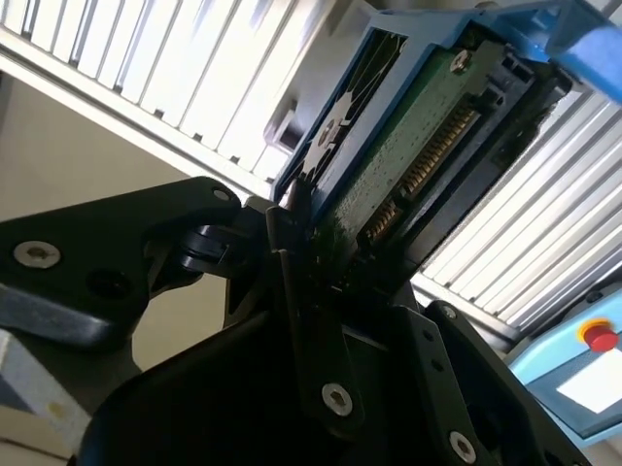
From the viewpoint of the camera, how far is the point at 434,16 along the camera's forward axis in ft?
0.369

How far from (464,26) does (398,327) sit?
0.078m

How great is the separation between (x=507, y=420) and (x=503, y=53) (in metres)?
0.083

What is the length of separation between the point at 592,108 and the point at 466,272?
0.199 meters

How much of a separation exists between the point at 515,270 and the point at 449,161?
0.399 m

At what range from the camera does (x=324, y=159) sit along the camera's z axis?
0.153m

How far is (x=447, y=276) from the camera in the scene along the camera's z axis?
0.443m

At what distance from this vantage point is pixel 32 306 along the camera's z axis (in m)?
0.061

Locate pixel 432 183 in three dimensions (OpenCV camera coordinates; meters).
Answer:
(0.031, -0.012, 0.096)

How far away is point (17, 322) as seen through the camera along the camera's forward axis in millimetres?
62

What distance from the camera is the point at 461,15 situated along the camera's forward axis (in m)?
0.097

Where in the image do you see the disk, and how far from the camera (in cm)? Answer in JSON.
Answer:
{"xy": [409, 165], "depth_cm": 9.8}

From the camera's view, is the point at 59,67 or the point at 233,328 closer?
the point at 233,328

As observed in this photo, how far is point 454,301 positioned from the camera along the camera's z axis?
458mm

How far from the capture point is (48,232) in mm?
72

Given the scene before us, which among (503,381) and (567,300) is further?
(567,300)

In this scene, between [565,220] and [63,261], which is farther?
[565,220]

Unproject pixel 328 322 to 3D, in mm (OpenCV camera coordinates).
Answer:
(4, 20, 85)
